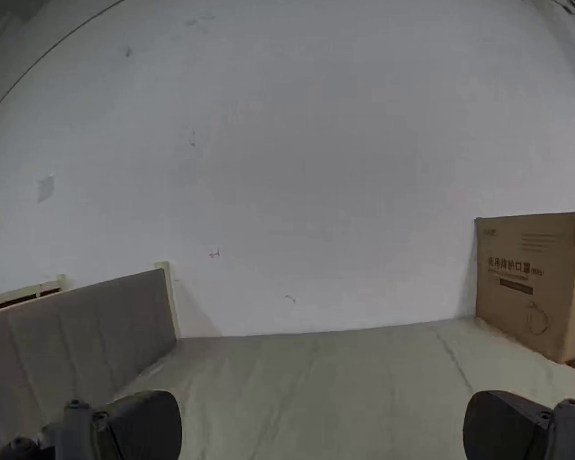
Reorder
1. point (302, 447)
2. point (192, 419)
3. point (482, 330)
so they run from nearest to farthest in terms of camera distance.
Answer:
point (302, 447) → point (192, 419) → point (482, 330)

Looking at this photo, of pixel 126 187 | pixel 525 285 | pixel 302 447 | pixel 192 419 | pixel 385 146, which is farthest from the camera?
pixel 126 187

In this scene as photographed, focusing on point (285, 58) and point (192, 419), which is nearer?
point (192, 419)

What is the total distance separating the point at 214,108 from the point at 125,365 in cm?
117.4

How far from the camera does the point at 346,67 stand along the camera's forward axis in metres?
1.100

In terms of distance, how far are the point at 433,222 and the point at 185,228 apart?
1158 mm

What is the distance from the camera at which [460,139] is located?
102.0cm

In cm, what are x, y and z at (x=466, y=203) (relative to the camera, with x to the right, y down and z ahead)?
(84.2, -16.1, 101.7)

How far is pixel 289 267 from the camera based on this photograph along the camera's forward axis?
1114 millimetres

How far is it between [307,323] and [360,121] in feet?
3.148

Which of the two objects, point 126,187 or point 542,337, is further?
point 126,187

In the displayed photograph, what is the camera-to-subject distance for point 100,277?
124.0cm

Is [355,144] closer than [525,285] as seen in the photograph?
No

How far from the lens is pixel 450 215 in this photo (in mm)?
1029

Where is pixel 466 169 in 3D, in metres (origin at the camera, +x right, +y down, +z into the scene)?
(0.842, -0.331, 1.016)

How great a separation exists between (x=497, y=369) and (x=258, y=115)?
1.377 metres

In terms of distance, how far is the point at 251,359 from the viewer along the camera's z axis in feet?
2.770

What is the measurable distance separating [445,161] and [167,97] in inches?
57.12

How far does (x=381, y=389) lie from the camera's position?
1.840ft

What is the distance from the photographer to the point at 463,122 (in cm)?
101.6

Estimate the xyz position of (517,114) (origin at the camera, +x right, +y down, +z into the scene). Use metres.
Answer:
(1.234, -0.735, 0.954)

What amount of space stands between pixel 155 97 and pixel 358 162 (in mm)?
1162

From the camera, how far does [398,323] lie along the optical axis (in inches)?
41.19
